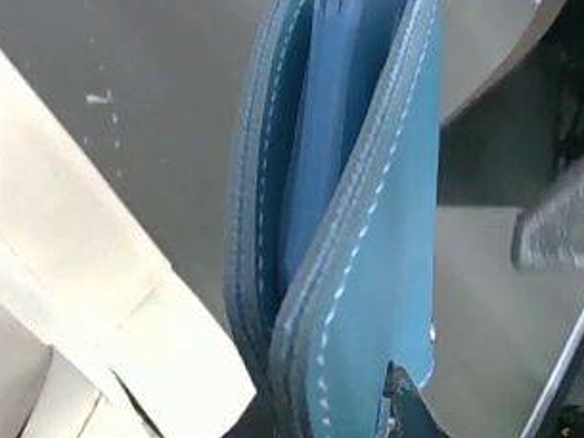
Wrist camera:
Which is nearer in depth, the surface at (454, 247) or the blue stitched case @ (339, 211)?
blue stitched case @ (339, 211)
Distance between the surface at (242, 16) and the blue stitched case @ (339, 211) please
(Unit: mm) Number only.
322
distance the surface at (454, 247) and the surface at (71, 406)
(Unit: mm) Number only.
284
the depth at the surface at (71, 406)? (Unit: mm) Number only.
224
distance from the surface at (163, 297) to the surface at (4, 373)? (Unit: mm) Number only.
89
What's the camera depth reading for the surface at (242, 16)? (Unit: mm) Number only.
392
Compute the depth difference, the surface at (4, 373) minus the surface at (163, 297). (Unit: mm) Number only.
-82
